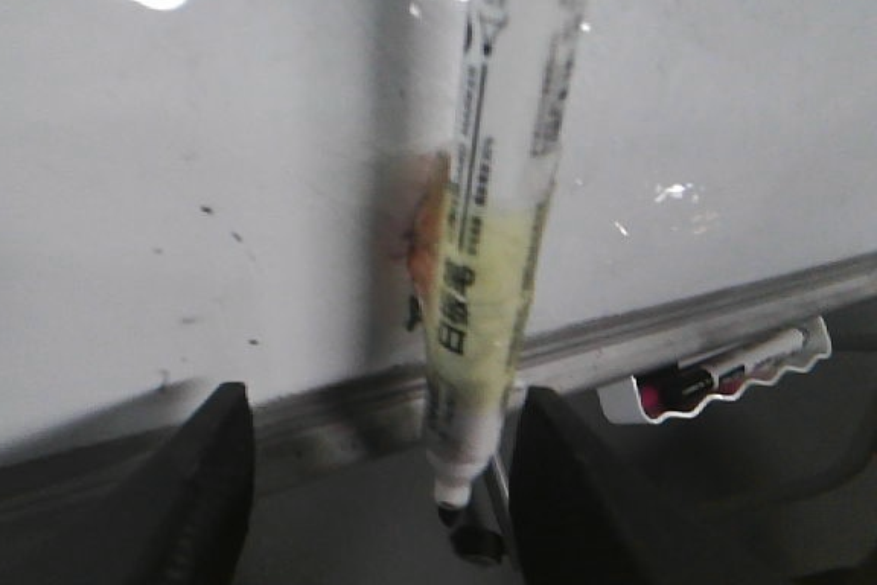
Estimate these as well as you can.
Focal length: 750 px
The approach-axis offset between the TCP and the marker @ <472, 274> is 3 cm.
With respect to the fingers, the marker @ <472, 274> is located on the right.
